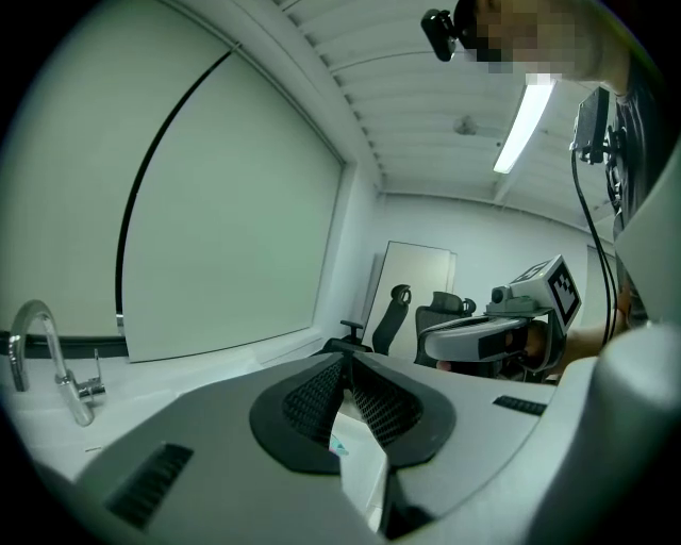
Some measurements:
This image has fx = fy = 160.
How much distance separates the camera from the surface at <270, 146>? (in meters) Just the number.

1.008

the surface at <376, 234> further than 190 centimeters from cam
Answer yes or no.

Yes

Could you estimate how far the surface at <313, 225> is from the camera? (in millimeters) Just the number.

1689

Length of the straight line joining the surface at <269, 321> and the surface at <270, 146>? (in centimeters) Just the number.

152.2

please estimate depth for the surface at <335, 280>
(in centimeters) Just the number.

204.9

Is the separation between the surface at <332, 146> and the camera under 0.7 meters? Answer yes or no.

No

